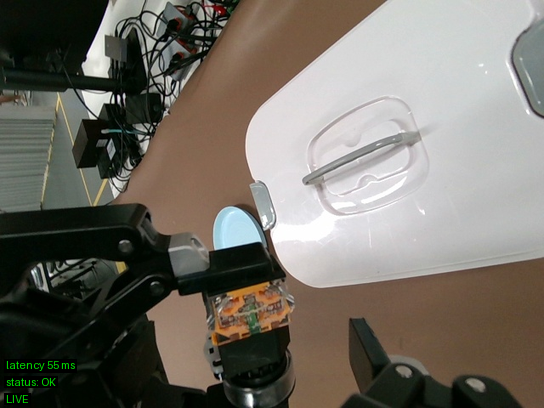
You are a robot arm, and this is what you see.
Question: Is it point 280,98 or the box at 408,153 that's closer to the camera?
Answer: The box at 408,153.

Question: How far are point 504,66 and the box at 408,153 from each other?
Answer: 9.1 cm.

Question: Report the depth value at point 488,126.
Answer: 24.3 cm.

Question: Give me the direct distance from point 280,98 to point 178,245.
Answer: 28.8 cm.

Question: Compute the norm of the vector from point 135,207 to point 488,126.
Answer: 24.9 cm.

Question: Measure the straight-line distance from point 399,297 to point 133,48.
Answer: 101.9 cm.

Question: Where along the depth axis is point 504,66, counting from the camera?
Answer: 23.1 cm.

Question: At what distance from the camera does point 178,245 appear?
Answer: 14.8 cm.

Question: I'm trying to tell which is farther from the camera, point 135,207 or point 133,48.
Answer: Point 133,48.

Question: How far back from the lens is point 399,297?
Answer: 48.6 cm.

